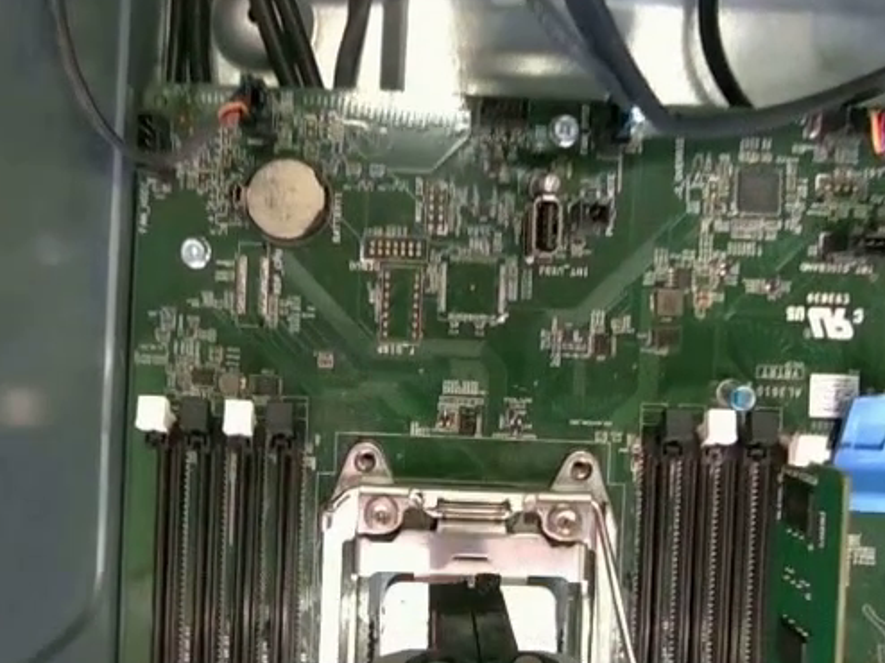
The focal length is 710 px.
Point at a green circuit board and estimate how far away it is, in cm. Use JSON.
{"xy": [495, 291], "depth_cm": 18.5}
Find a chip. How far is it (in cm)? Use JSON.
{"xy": [758, 187], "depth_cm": 18.6}
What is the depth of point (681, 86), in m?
0.199
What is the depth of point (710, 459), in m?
0.174
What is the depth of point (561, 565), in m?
0.178
